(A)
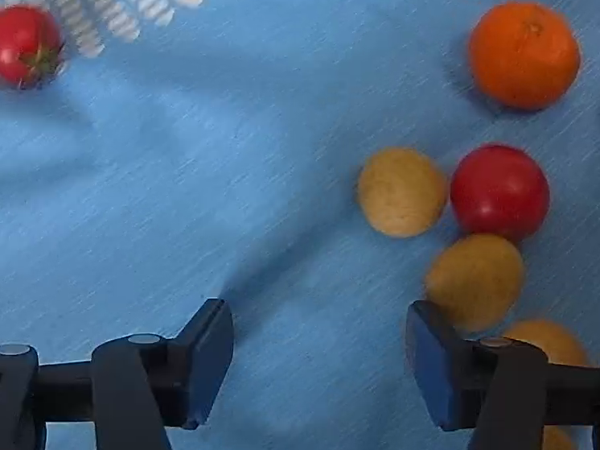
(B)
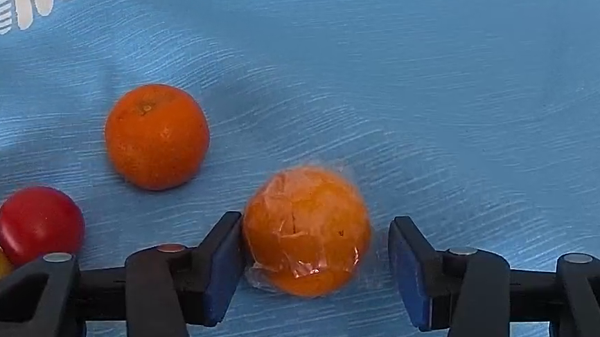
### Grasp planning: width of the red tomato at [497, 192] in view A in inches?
Approx. 1.2 inches.

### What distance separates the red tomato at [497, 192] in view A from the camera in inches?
Approx. 6.5 inches.

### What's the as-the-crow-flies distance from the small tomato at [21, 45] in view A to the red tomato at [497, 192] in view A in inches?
Approx. 6.6 inches.

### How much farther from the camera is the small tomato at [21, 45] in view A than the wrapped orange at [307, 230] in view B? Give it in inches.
2.7 inches.

